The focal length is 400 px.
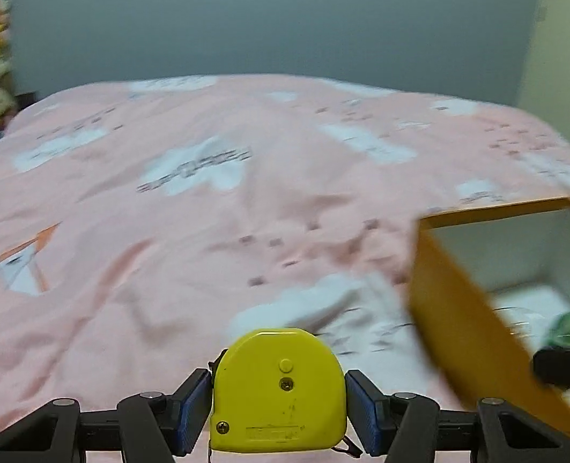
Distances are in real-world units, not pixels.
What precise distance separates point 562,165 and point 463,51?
1643 mm

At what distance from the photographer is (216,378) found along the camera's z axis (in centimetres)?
13.5

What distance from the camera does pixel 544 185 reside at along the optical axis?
0.797 m

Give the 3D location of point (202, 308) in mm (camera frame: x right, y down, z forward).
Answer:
(-69, 64, 325)

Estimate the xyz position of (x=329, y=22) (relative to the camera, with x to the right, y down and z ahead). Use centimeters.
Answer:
(23.9, -114.7, 195.9)

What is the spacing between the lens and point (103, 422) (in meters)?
0.083

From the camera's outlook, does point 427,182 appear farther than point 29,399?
Yes

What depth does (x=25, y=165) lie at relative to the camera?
58.0cm

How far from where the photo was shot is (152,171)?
0.585 m

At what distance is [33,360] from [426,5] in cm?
246.4

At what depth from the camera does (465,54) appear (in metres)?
2.183

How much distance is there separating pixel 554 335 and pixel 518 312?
0.080m

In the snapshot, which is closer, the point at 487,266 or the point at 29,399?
the point at 29,399

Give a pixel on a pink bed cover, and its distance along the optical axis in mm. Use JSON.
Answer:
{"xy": [172, 225], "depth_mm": 478}

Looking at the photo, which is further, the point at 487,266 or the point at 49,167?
the point at 49,167

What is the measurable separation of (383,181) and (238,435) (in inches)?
21.76

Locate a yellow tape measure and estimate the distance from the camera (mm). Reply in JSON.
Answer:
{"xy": [276, 391], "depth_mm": 135}

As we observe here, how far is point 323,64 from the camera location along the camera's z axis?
2.086 metres

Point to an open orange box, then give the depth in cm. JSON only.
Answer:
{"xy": [467, 312], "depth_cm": 28.0}

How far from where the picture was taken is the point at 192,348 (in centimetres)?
30.1
